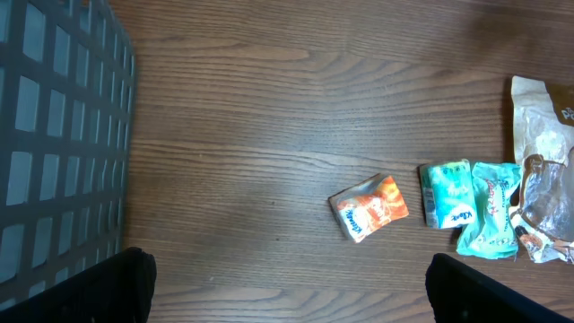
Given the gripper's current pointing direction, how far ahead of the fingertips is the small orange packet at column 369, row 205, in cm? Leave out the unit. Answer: 19.3
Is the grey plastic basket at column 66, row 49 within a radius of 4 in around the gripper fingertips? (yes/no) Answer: No.
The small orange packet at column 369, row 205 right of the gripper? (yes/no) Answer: Yes.
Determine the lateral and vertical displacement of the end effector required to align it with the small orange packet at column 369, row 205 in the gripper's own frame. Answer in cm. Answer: 8.9 to the right, 10.9 down
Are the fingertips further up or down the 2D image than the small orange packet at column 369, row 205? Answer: Down.
